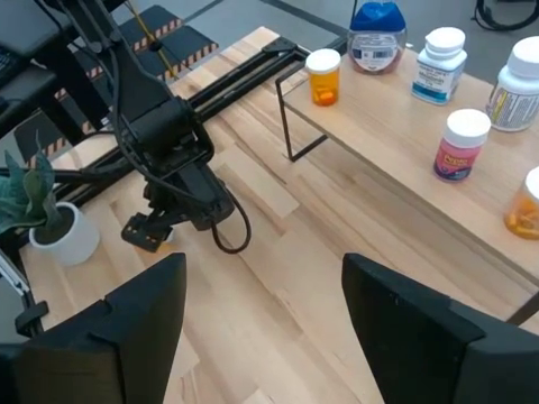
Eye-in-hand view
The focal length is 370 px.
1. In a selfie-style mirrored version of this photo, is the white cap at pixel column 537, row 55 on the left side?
Yes.
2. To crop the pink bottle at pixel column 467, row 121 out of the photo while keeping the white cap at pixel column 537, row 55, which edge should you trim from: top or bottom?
Bottom.
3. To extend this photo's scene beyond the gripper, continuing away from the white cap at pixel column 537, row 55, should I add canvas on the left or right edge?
Left.
